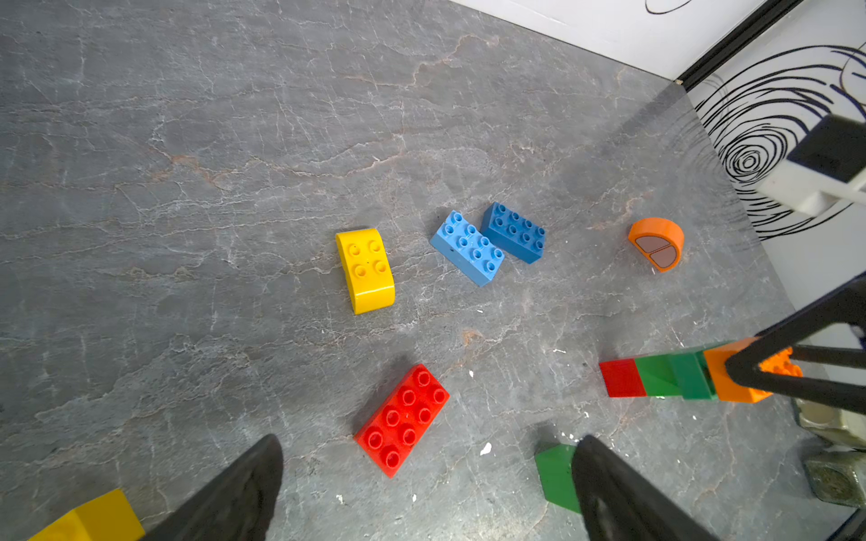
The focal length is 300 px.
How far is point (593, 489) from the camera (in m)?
0.084
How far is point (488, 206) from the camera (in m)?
0.322
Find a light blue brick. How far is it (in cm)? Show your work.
Location: (467, 249)
Edges: (441, 225), (495, 273)
Span in the image = √((495 − 441)² + (273 − 225)²) = 72 px
Physical span ≈ 6.4 cm
Depth = focal length × physical span / span in the image = 300 × 6.4 / 72 = 26.7 cm
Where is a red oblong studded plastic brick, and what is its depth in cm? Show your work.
Location: (389, 436)
Edges: (384, 403), (423, 435)
Span in the image = √((423 − 384)² + (435 − 403)²) = 50 px
Physical span ≈ 3.3 cm
Depth = focal length × physical span / span in the image = 300 × 3.3 / 50 = 19.8 cm
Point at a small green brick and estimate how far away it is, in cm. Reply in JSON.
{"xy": [654, 367], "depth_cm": 25.8}
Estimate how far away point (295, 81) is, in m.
0.281
